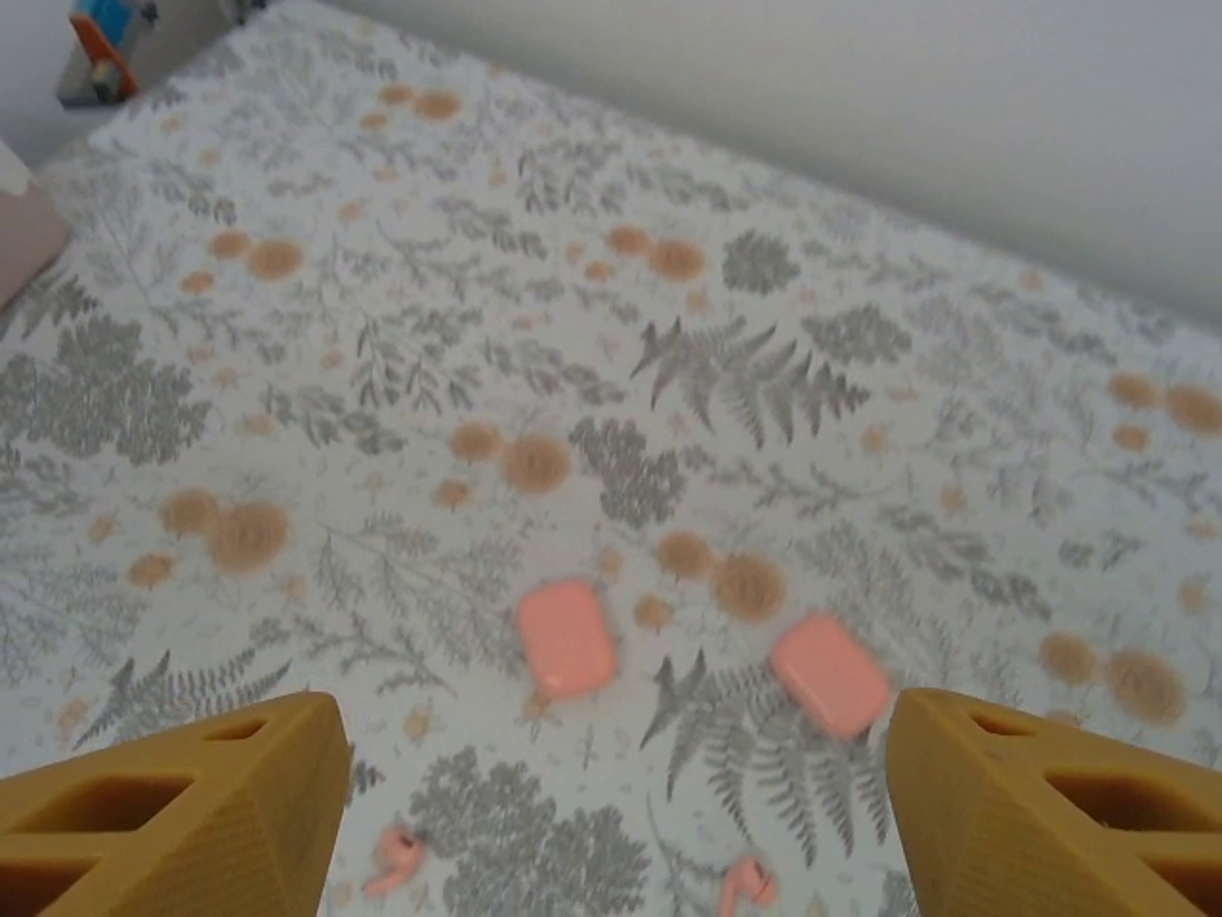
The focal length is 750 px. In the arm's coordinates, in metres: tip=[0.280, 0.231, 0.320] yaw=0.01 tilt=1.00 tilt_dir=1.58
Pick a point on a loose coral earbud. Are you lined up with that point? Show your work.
Loose coral earbud: pixel (396, 860)
Spot straight below the gripper: (618, 859)
Offset right in the image ~ -0.106 m
Offset up in the image ~ -0.001 m
Image right, in the arm's axes = (cos(yaw), sin(yaw)) = (cos(0.01), sin(0.01)) = (1.000, 0.010)
Image up, in the arm's axes = (-sin(yaw), cos(yaw)) = (-0.010, 1.000)
Move = offset right * image right + offset up * image up = -0.106 * (1.000, 0.010) + (-0.001) * (-0.010, 1.000) = (-0.106, -0.002) m
Goal = tip + move = (0.280, 0.231) + (-0.106, -0.002) = (0.174, 0.229) m
Length of the move = sqrt((-0.106)**2 + (-0.002)**2) = 0.106 m
Lined up (within 0.02 m)? 0.106 >= 0.02, so no
